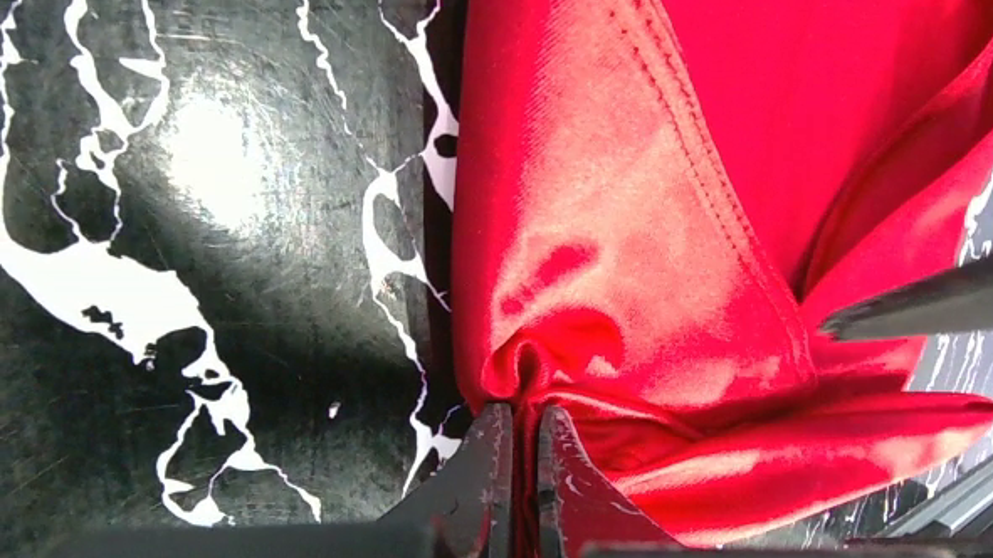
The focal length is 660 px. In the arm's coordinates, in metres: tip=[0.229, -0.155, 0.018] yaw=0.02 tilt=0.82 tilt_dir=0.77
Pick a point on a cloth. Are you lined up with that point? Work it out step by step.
Cloth: at (733, 131)
Where the gripper would land if lowered vertically: (531, 420)
Offset right in the image ≈ 0.071 m
Offset up in the image ≈ 0.062 m
Image right, in the arm's axes = (cos(yaw), sin(yaw)) = (cos(0.02), sin(0.02)) = (1.000, 0.020)
Image up, in the arm's axes = (-sin(yaw), cos(yaw)) = (-0.020, 1.000)
Move = offset right × image right + offset up × image up = 0.071 × (1.000, 0.020) + 0.062 × (-0.020, 1.000) = (0.070, 0.063) m
Goal = tip + move = (0.229, -0.155) + (0.070, 0.063) = (0.299, -0.092) m
Length of the move = √(0.070² + 0.063²) = 0.094 m
Lined up (within 0.02 m)? 0.094 ≥ 0.02, so no
